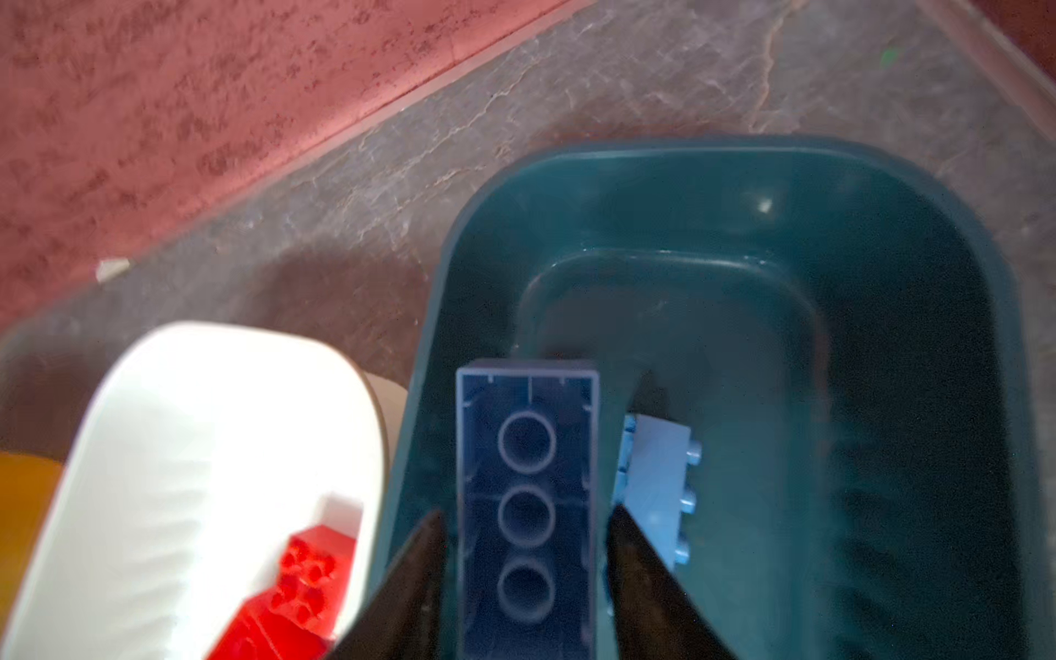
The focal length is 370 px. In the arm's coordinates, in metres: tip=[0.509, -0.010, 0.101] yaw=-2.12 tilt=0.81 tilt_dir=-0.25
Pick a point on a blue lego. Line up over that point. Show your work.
Blue lego: at (658, 447)
Spot straight below the gripper: (517, 532)
Offset right in the image ≈ 0.038 m
Offset up in the image ≈ 0.018 m
Image right, in the arm's axes = (cos(yaw), sin(yaw)) = (cos(-2.12), sin(-2.12)) = (-0.522, -0.853)
Image up, in the arm's axes = (-sin(yaw), cos(yaw)) = (0.853, -0.522)
Move = offset right * image right + offset up * image up = 0.038 * (-0.522, -0.853) + 0.018 * (0.853, -0.522) = (-0.004, -0.042) m
Target = tip + move = (0.509, -0.010) + (-0.004, -0.042) = (0.505, -0.052) m
Distance to move = sqrt((-0.004)^2 + (-0.042)^2) = 0.042 m
Already lined up (within 0.02 m)? 0.042 >= 0.02, so no
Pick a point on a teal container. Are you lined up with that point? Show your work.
Teal container: at (779, 290)
Spot straight below the gripper: (517, 532)
Offset right in the image ≈ 0.096 m
Offset up in the image ≈ 0.077 m
Image right, in the arm's axes = (cos(yaw), sin(yaw)) = (cos(-2.12), sin(-2.12)) = (-0.522, -0.853)
Image up, in the arm's axes = (-sin(yaw), cos(yaw)) = (0.853, -0.522)
Move = offset right * image right + offset up * image up = 0.096 * (-0.522, -0.853) + 0.077 * (0.853, -0.522) = (0.016, -0.122) m
Target = tip + move = (0.509, -0.010) + (0.016, -0.122) = (0.525, -0.132) m
Distance to move = sqrt(0.016^2 + (-0.122)^2) = 0.123 m
Lined up (within 0.02 m)? 0.123 >= 0.02, so no
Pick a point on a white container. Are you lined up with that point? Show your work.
White container: at (229, 447)
Spot straight below the gripper: (517, 532)
Offset right in the image ≈ -0.200 m
Offset up in the image ≈ 0.019 m
Image right, in the arm's axes = (cos(yaw), sin(yaw)) = (cos(-2.12), sin(-2.12)) = (-0.522, -0.853)
Image up, in the arm's axes = (-sin(yaw), cos(yaw)) = (0.853, -0.522)
Move = offset right * image right + offset up * image up = -0.200 * (-0.522, -0.853) + 0.019 * (0.853, -0.522) = (0.121, 0.161) m
Target = tip + move = (0.509, -0.010) + (0.121, 0.161) = (0.630, 0.151) m
Distance to move = sqrt(0.121^2 + 0.161^2) = 0.201 m
Lined up (within 0.02 m)? 0.201 >= 0.02, so no
